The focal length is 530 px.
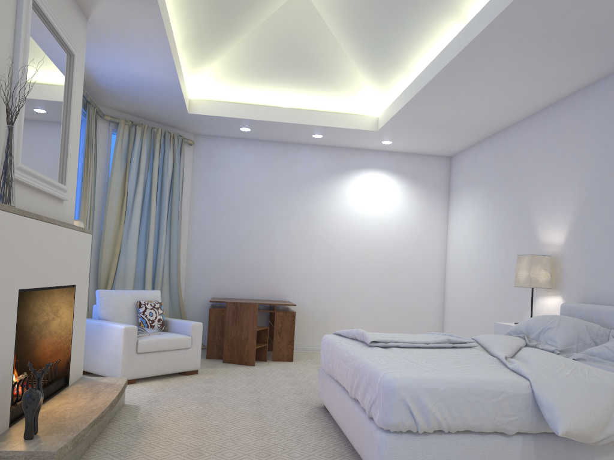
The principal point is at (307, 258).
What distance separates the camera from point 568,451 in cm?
231

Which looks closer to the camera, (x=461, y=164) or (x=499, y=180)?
(x=499, y=180)

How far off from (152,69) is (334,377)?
286 centimetres

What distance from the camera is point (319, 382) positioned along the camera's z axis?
3.67 meters

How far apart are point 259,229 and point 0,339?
425 centimetres

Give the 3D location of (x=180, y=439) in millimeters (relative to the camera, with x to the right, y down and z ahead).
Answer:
(-675, 967, 2828)

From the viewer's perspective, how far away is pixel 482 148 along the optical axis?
5824 mm

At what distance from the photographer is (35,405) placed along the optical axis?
7.16 feet

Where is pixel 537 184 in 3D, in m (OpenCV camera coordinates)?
(2.05, -0.66, 4.73)

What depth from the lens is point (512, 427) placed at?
7.37 ft

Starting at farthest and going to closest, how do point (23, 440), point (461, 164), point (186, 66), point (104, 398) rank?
point (461, 164) → point (186, 66) → point (104, 398) → point (23, 440)

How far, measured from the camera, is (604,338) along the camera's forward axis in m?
3.40

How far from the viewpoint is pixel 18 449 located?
6.80 ft

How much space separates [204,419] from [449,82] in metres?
3.11

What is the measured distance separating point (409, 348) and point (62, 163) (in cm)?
228

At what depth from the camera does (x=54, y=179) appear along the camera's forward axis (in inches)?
118

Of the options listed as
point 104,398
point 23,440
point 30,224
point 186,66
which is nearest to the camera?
point 23,440

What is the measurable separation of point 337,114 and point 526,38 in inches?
98.0

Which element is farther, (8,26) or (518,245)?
(518,245)

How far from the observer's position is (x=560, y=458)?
2.31 metres

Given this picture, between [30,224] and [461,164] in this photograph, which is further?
[461,164]

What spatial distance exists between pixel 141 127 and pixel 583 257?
4358 mm

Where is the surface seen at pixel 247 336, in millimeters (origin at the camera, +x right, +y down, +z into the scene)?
(-586, 765, 5213)
